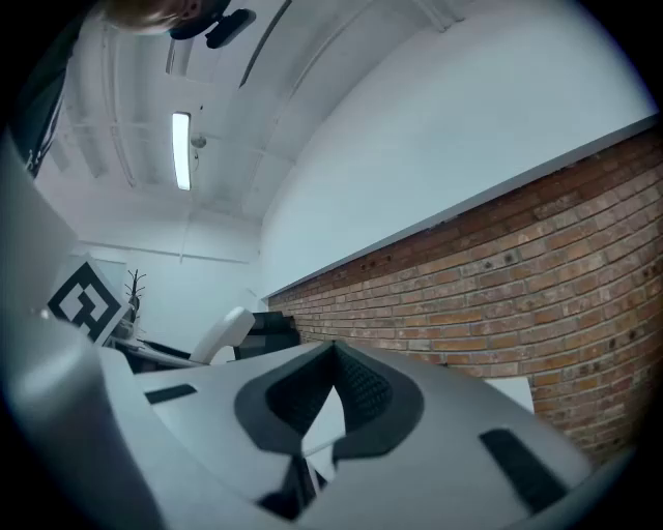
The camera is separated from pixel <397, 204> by sixty-eight centimetres.
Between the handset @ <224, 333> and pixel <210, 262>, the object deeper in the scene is pixel <210, 262>.
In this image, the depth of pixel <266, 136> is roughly one hundred sixty-two centimetres.
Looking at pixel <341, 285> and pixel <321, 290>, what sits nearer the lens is pixel <341, 285>.
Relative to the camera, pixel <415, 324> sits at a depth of sixty-eight centimetres.
